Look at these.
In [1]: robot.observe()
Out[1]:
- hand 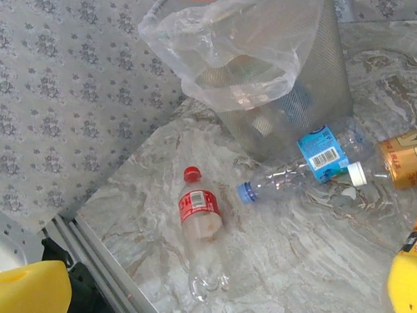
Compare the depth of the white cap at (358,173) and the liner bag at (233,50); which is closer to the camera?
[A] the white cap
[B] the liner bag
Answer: B
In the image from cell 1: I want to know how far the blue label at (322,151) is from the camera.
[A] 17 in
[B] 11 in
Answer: A
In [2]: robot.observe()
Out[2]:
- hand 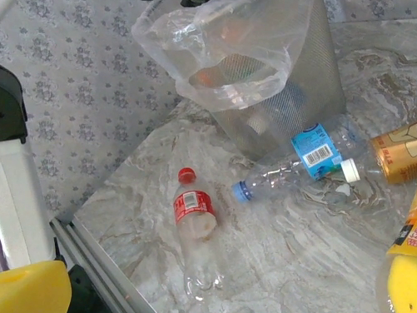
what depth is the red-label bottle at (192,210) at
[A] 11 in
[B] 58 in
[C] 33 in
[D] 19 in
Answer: D
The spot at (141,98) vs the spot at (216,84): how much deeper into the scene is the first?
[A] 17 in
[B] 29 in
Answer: A
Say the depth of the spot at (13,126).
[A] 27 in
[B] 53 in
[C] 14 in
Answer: C
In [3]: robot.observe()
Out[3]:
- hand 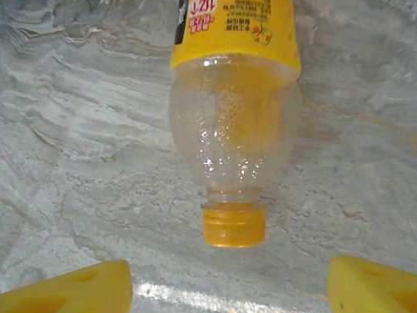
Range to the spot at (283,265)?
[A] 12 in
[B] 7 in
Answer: B
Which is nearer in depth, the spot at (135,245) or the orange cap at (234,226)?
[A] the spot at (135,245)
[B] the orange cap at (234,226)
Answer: B
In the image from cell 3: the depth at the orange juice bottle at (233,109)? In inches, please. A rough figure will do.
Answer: 5 in
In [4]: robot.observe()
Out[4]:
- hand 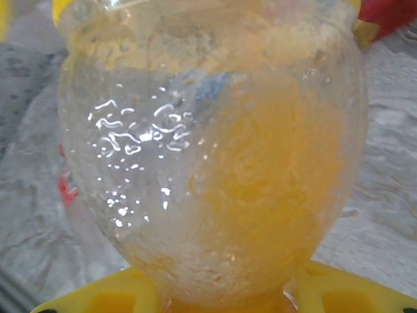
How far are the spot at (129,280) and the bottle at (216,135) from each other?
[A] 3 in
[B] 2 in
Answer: B
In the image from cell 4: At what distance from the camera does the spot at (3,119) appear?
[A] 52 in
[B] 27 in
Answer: B
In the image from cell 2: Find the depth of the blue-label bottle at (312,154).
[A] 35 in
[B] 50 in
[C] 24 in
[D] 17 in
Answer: D
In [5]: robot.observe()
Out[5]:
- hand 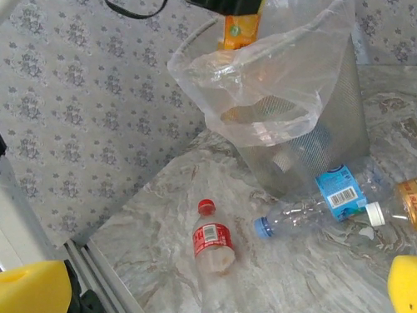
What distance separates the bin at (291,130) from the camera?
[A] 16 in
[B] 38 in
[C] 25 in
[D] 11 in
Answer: A
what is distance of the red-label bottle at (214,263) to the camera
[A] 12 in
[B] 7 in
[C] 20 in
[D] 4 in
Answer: C
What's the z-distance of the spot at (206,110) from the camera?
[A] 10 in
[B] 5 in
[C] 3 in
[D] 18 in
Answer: D
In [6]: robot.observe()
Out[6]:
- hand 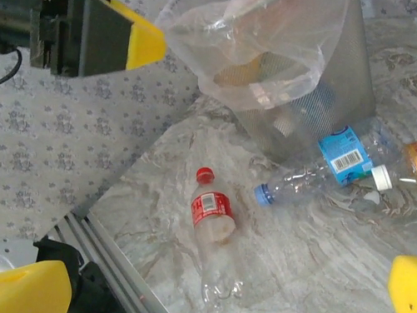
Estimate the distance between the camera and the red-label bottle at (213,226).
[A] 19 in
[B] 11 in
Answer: A
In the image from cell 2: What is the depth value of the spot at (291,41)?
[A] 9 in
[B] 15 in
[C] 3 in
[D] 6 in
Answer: B
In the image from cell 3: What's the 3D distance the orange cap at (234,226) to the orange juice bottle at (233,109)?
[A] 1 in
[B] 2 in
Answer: B
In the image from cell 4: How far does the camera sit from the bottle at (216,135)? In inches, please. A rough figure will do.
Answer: 2 in
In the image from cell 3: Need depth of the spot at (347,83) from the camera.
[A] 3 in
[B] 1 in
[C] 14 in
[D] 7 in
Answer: D
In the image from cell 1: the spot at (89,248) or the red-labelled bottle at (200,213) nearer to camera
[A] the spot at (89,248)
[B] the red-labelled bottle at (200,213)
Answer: B
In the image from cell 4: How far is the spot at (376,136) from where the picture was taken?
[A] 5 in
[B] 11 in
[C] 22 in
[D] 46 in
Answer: B
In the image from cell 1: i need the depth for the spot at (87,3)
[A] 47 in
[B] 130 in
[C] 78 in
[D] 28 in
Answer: D
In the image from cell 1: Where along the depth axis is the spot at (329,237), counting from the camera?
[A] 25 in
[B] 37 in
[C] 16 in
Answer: C
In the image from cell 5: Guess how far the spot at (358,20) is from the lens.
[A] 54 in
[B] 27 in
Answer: B
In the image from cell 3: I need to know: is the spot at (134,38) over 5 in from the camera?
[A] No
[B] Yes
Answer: B
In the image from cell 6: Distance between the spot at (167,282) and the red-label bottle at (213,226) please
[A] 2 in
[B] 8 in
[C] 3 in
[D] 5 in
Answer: D
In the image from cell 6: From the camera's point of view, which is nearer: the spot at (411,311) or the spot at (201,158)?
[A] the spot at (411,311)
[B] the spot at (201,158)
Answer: A
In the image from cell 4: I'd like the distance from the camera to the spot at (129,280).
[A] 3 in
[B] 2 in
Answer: A
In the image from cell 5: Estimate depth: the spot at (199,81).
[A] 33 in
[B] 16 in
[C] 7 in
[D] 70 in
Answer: B
